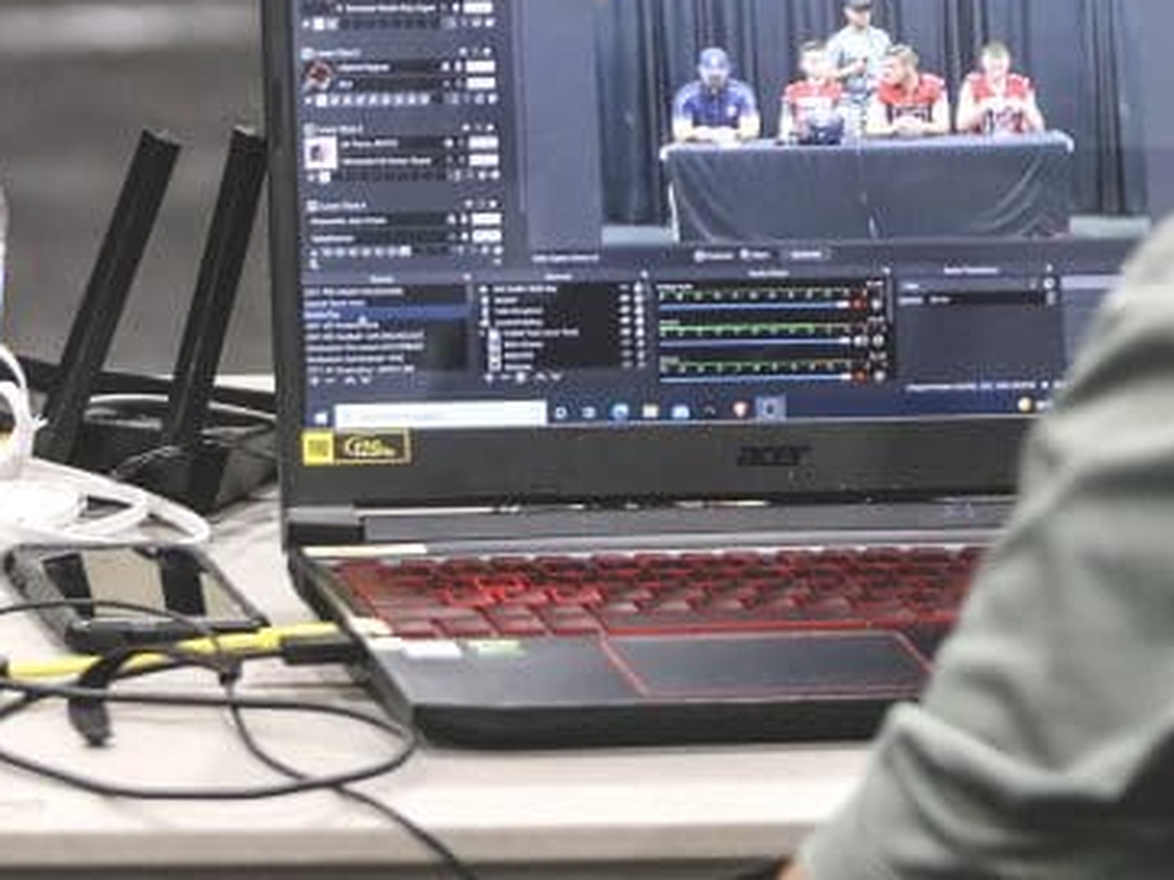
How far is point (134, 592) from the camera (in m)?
3.24
